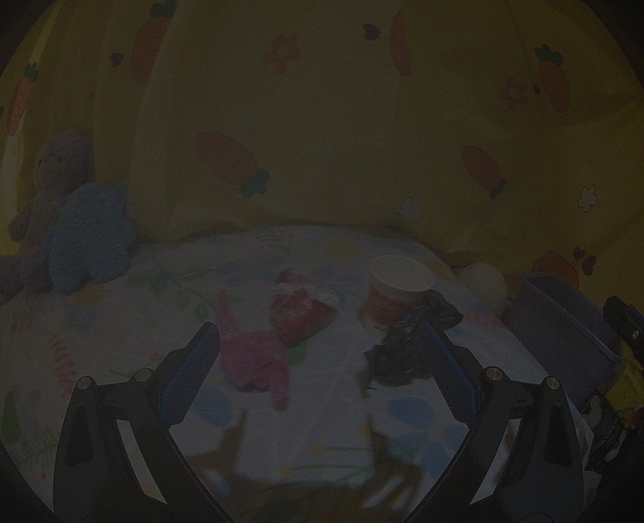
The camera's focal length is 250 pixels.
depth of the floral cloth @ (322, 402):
7.4 inches
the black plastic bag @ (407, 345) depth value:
7.6 inches
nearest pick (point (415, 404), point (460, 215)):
Point (415, 404)
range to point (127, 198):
13.1 inches
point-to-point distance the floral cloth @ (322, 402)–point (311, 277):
6.1 inches
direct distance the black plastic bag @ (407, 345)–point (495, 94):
22.1 inches
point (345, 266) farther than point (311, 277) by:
3.0 inches
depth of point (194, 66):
10.6 inches
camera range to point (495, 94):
13.6 inches
